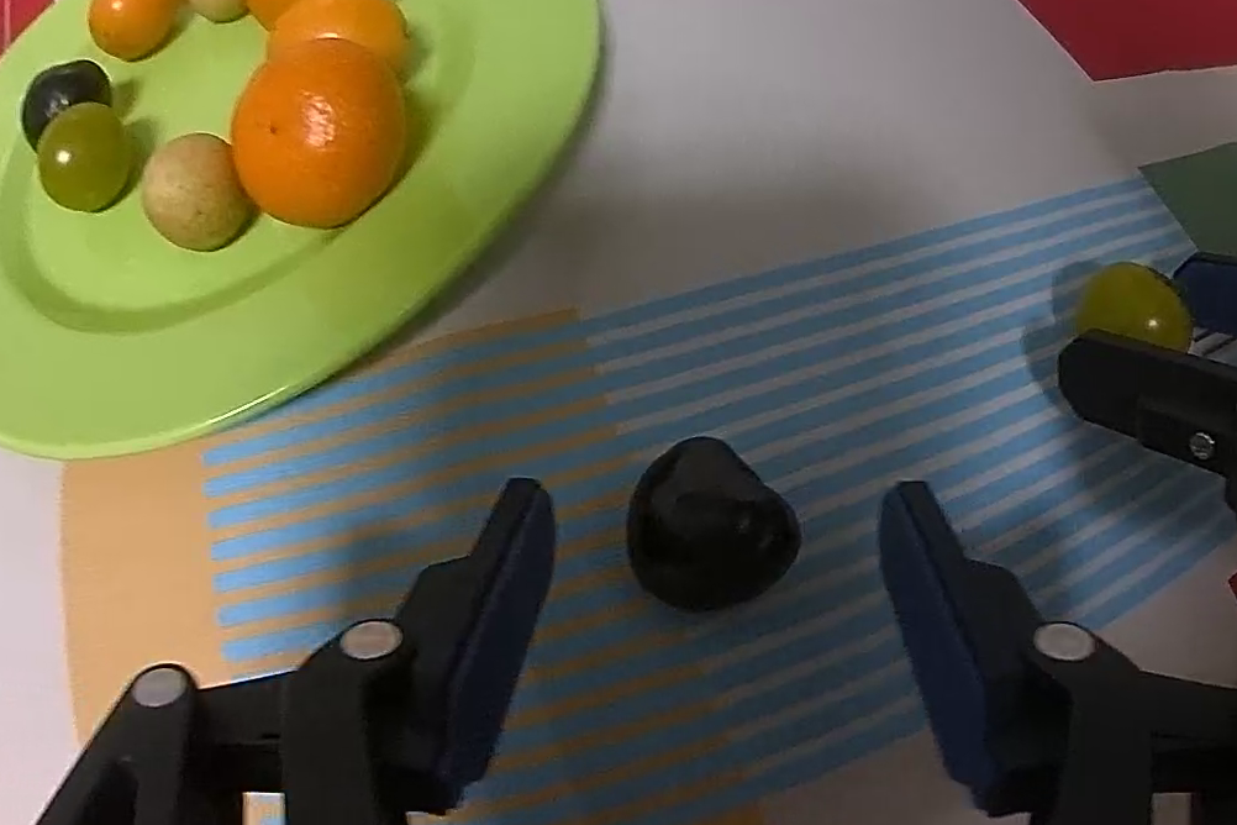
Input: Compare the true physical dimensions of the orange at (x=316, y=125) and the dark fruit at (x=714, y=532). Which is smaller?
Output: dark fruit
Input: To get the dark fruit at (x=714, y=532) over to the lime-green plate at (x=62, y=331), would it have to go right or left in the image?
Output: left
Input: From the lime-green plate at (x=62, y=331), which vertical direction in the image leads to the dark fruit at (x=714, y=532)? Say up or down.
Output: down
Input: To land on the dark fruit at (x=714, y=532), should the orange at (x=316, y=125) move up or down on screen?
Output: down
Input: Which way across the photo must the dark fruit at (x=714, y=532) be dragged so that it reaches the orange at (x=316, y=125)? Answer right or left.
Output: left
